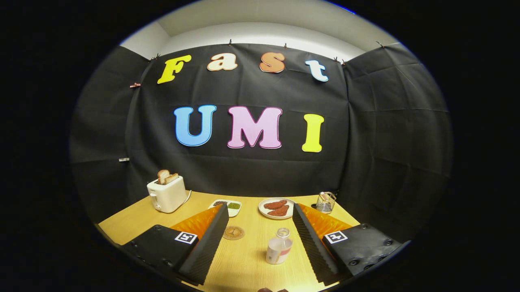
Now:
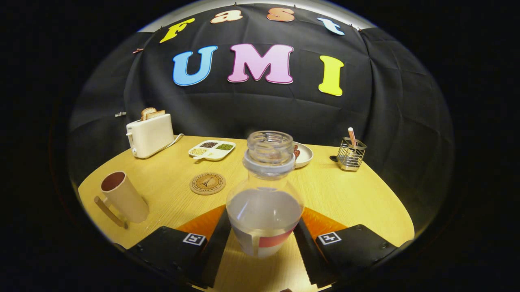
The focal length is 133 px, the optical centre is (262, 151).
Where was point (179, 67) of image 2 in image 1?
[181, 125]
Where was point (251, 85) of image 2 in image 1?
[247, 150]
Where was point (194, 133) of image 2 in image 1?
[201, 189]
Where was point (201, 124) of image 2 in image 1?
[205, 181]
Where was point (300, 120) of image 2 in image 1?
[287, 176]
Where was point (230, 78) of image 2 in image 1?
[229, 144]
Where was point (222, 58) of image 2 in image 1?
[221, 120]
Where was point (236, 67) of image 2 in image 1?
[234, 133]
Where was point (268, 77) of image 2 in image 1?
[261, 143]
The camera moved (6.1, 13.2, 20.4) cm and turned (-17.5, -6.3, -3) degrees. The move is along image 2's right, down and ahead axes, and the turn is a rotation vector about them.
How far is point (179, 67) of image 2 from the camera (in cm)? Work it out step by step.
Same point in image 1: (181, 125)
Lens distortion: too large to triangulate
Depth ≈ 55.2 cm
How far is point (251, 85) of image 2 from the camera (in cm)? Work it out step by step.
Same point in image 1: (247, 150)
Lens distortion: too large to triangulate
Depth ≈ 62.3 cm
